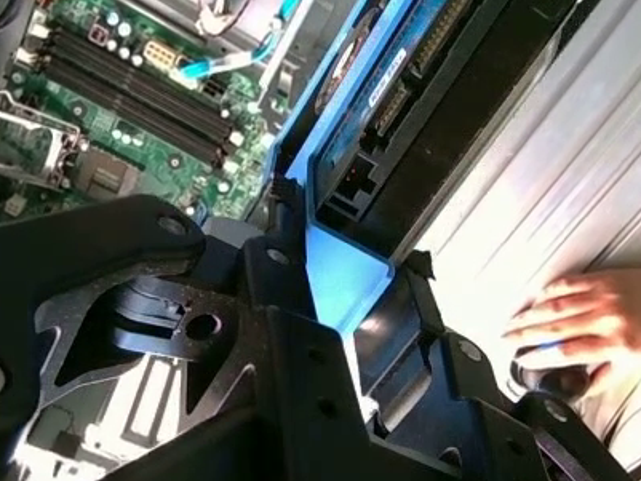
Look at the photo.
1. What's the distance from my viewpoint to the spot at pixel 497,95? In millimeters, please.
133 mm
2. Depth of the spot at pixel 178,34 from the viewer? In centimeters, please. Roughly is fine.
43 cm
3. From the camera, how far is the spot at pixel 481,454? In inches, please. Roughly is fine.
4 in
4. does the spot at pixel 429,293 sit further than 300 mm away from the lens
no
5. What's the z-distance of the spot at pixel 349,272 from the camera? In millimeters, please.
150 mm
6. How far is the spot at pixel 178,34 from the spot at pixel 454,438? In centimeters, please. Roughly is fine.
39 cm
